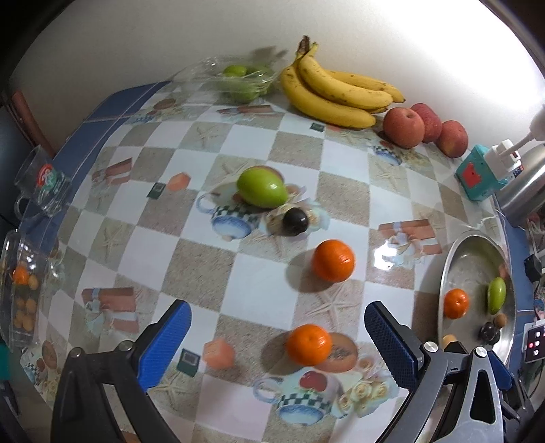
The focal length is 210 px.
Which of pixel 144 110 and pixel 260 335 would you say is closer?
pixel 260 335

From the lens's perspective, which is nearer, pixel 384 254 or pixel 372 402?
pixel 372 402

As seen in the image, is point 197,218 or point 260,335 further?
point 197,218

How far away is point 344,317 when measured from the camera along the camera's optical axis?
0.183 m

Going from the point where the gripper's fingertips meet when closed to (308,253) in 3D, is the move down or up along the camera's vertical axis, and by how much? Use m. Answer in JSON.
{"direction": "up", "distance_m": 0.022}

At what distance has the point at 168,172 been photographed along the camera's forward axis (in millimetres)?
239

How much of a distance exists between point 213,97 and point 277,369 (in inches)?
16.91

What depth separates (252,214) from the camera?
0.221 meters

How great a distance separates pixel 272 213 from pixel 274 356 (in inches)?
5.63

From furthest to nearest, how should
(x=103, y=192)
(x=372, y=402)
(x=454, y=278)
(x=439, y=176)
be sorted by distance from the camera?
(x=439, y=176)
(x=103, y=192)
(x=454, y=278)
(x=372, y=402)

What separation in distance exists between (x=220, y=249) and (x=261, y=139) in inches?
6.34

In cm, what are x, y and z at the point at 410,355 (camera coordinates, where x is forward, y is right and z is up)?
(6.2, 5.4, -4.6)

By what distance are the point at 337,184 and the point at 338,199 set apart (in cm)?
2.2

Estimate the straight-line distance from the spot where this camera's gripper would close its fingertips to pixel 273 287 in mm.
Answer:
62

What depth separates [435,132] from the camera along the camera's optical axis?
0.265m

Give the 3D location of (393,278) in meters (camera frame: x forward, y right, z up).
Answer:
(0.198, 0.127, -0.041)

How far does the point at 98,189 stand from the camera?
228 millimetres

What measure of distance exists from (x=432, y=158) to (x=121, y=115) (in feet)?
2.110

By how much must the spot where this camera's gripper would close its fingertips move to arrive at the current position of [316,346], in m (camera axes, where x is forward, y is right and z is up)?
(0.014, 0.031, -0.047)

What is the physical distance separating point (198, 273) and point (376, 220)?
0.203m

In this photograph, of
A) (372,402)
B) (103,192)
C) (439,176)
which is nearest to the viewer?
(372,402)

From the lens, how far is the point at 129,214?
0.215 metres

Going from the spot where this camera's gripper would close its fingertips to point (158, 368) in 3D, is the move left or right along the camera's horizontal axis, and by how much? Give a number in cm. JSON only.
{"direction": "left", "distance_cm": 5.0}

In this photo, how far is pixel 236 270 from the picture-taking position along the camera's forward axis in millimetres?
197

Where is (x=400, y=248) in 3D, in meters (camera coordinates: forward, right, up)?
(0.211, 0.143, -0.010)

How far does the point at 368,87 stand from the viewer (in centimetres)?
25.6

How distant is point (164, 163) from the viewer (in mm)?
244
